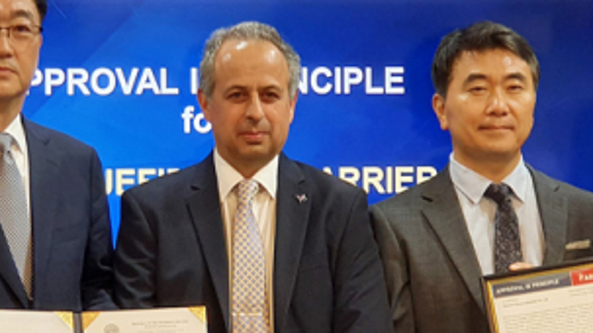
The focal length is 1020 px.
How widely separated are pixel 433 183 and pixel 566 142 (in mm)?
923

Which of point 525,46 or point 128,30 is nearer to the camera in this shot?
point 525,46

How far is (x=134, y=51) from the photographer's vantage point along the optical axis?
140 inches

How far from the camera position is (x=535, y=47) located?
3.67m

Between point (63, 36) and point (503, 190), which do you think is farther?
point (63, 36)

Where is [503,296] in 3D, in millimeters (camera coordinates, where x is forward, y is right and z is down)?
(2592, 524, 330)

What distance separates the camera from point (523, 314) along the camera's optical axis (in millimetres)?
2589

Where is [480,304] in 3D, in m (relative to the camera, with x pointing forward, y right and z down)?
(2.74, 0.49, 0.37)

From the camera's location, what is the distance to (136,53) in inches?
140

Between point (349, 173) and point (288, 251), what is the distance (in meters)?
0.91

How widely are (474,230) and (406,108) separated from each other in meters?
0.85

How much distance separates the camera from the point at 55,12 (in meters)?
3.55

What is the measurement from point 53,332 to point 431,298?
1.02 metres

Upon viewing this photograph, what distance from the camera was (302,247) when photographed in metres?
2.73

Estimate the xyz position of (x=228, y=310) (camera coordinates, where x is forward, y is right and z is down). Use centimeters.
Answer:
(267, -18, 38)

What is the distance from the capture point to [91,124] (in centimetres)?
354

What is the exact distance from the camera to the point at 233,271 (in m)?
2.72

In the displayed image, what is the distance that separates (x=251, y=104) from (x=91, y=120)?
3.25ft

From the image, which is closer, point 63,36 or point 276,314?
point 276,314

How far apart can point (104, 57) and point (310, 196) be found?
44.1 inches

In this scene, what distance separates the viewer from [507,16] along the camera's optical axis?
3.68m
